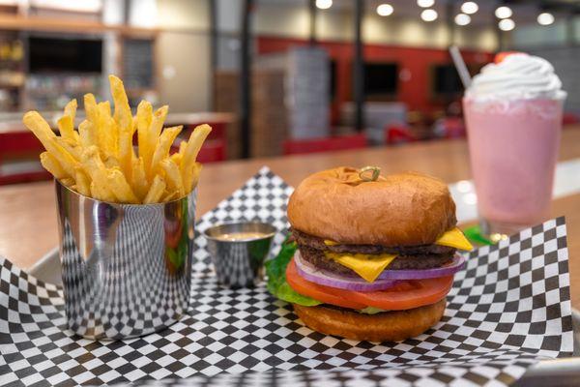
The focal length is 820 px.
Operator: What's the tall milkshake glass's width?
Robot: Approximately 76 millimeters.
Operator: Please tell me the depth of the burger top bun @ [371, 207] as seen from the camera.
Robot: Roughly 552 millimeters from the viewpoint.
Operator: How wide must the gripper open to fit around the stainless steel fry cup @ [124, 264]?
Robot: Somewhere near 90 millimeters.
Operator: Looking at this picture, how long is the tall milkshake glass?
Robot: 152 millimeters.
Operator: What's the overall length of the burger top bun @ [371, 207]?
Robot: That's around 114 millimeters.
Operator: Which one is closer to the lens, the tall milkshake glass or the beef patty @ [372, 248], in this image?
Robot: That's the beef patty.
Operator: I'd like the distance from the camera to the stainless steel fry cup @ [124, 264].
Robot: 551 millimeters, roughly.
Operator: What's the end-to-end length of the beef patty @ [372, 248]?
Robot: Around 111 millimeters long.
